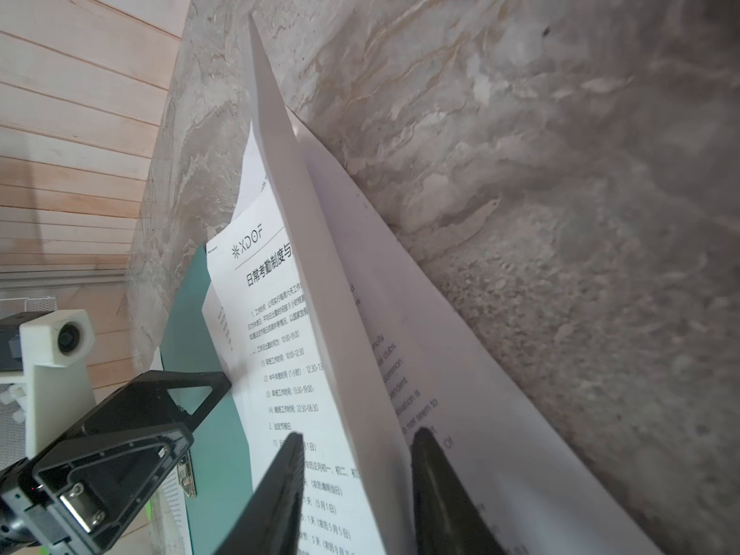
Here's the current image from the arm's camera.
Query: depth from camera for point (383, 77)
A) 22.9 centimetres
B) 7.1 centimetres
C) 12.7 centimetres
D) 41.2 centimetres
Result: C
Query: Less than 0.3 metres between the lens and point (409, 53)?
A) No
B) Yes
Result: B
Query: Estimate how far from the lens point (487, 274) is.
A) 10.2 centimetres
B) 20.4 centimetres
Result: A
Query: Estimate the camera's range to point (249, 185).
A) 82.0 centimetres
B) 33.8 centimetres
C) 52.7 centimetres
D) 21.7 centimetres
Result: D
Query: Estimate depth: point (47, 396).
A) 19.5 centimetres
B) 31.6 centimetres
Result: A
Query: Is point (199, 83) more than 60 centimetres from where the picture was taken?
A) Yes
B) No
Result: B
